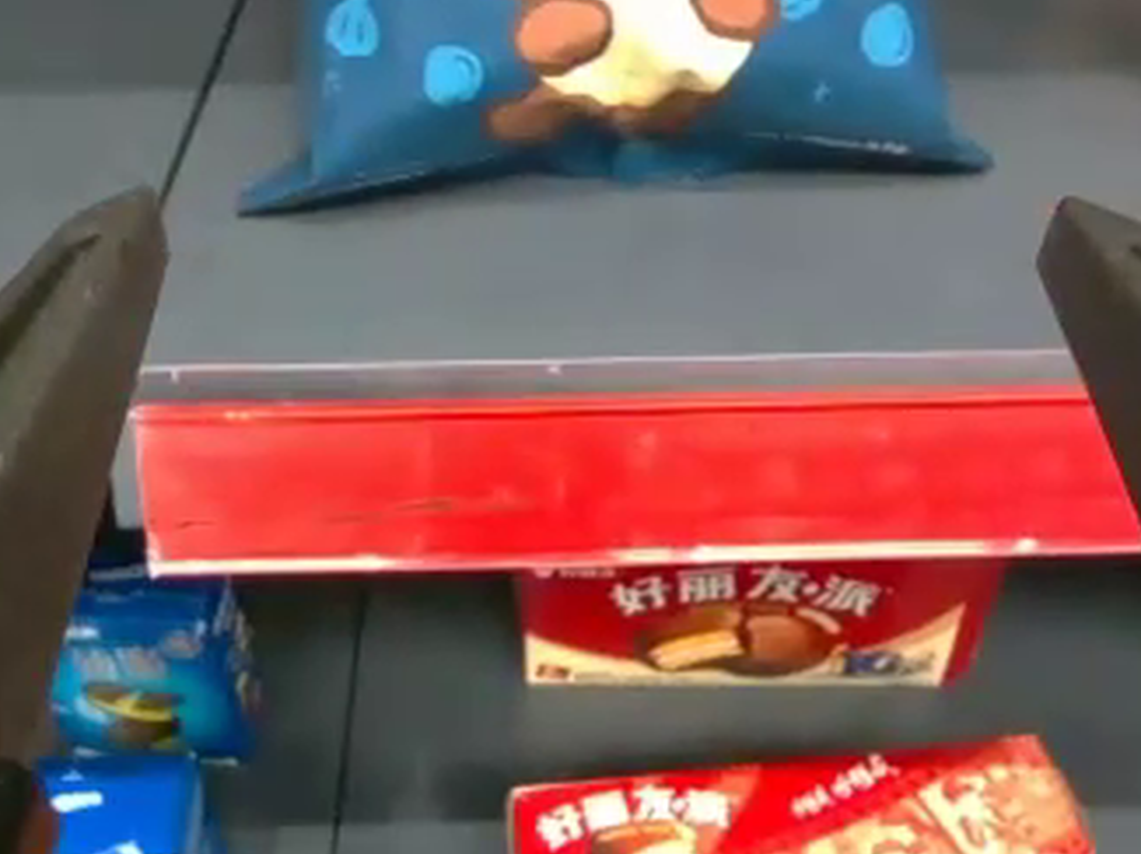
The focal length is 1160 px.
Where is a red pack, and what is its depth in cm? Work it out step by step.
Pixel: (943, 810)
Opposite edges: (509, 806), (1076, 806)
Span in the image = 1076 − 509 = 567 px
True span ≈ 23.9 cm
Depth = focal length × true span / span in the image = 1160 × 23.9 / 567 = 48.9 cm
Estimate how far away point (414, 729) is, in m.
0.620
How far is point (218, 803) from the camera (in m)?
0.591
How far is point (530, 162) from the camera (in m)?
0.312
